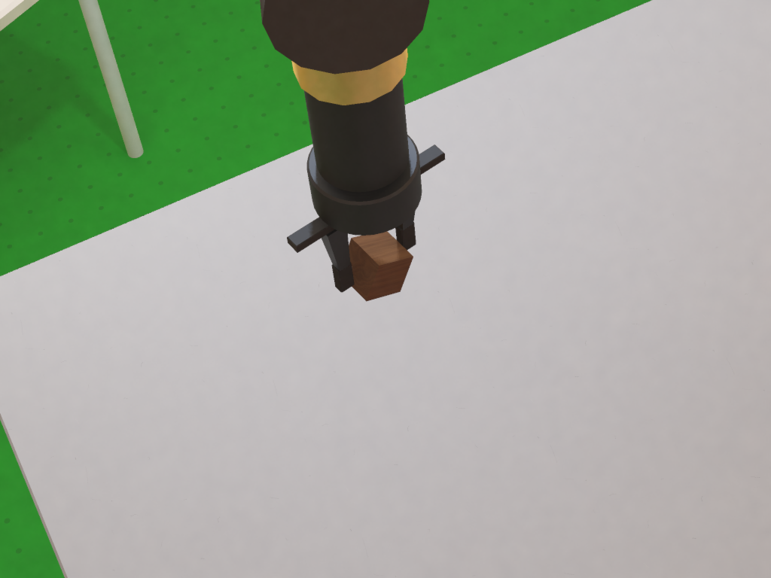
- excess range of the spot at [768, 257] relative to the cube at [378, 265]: 32 centimetres
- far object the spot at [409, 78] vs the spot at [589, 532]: the spot at [409, 78]
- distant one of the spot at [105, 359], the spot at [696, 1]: the spot at [696, 1]
